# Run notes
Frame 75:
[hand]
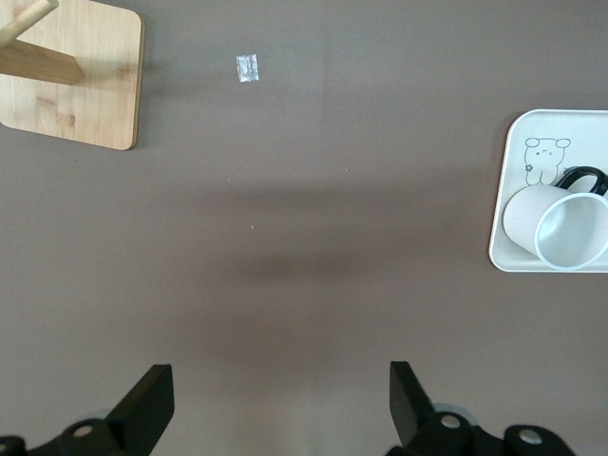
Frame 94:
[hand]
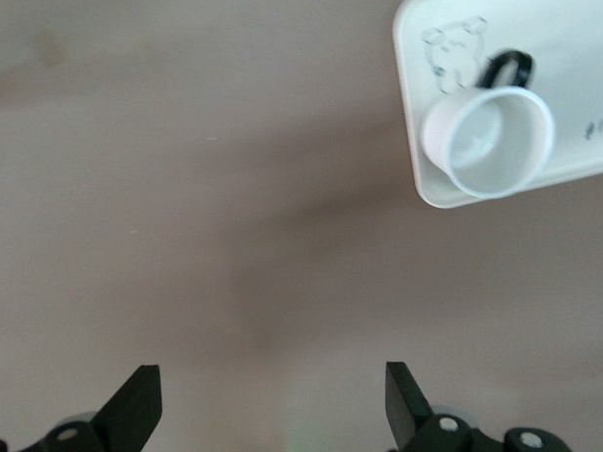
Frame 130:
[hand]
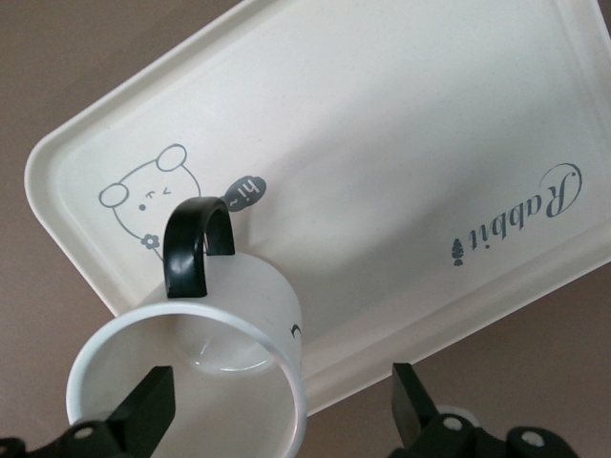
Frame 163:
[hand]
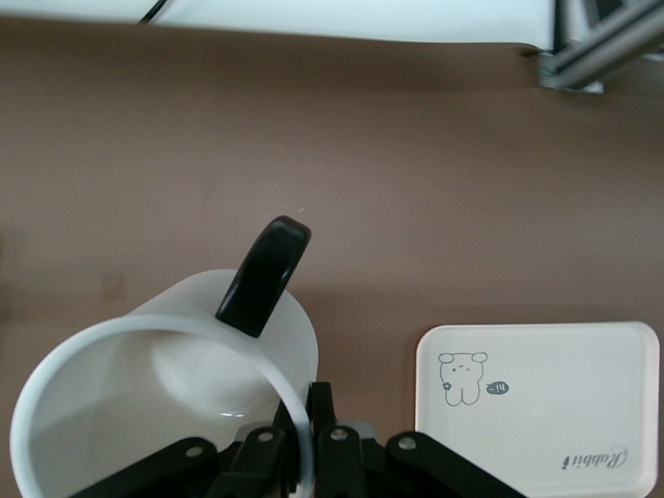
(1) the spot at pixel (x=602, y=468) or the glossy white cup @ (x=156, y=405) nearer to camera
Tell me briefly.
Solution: The glossy white cup @ (x=156, y=405) is nearer the lens.
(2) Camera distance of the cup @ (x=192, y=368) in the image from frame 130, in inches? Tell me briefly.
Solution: 9.2 inches from the camera.
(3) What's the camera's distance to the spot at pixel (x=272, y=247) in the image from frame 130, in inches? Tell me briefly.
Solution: Its depth is about 8.7 inches.
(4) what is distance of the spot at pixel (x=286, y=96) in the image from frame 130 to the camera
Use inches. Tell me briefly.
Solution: I'd estimate 7.8 inches.
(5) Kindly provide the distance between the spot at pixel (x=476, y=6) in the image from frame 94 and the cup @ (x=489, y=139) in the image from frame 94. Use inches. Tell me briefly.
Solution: It's about 5.2 inches.
